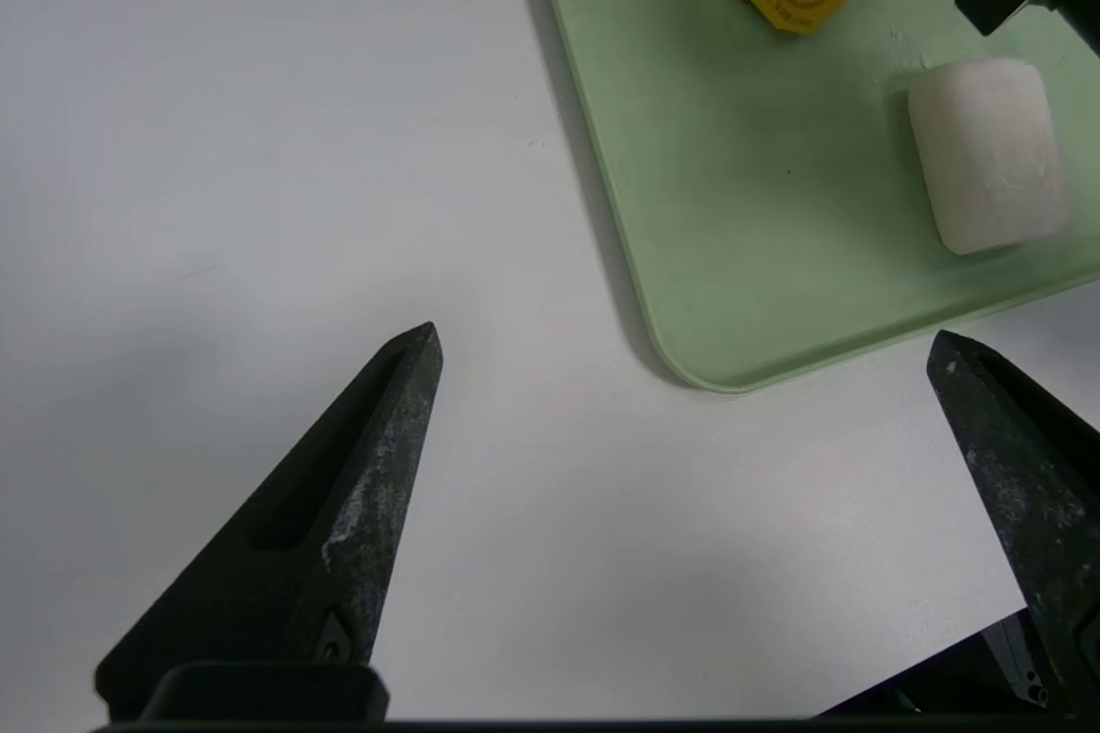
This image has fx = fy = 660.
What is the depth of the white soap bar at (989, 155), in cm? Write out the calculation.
Real span ≈ 8.4 cm
Edges: (967, 61), (1010, 244)
Span in the image = sqrt((1010 - 967)^2 + (244 - 61)^2) = 188 px
Depth = focal length * real span / span in the image = 660 * 8.4 / 188 = 29.5 cm
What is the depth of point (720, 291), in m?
0.27
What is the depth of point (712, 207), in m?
0.28
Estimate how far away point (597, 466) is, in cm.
25.5
